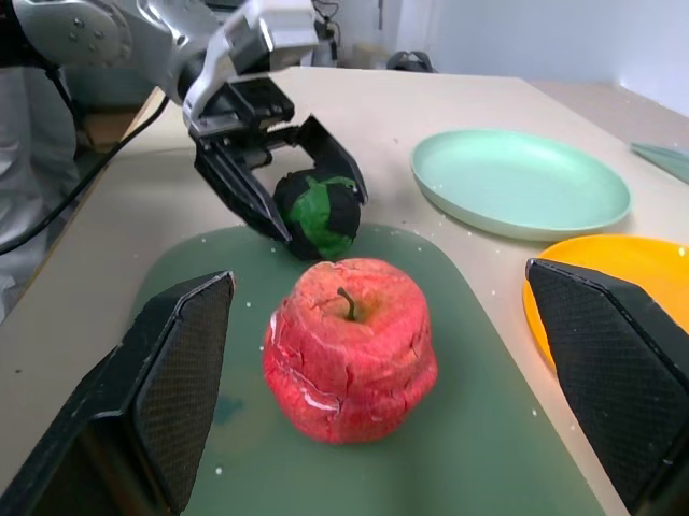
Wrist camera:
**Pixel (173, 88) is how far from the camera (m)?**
The camera is 0.294 m from pixel (173, 88).

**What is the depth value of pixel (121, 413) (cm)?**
5.4 cm from the camera.

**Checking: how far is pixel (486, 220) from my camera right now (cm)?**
Estimated at 33.0 cm.

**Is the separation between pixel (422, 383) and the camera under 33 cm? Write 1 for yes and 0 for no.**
1

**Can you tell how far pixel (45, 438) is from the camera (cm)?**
I'd estimate 5.3 cm.

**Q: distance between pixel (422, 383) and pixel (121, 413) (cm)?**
The distance is about 14.1 cm.

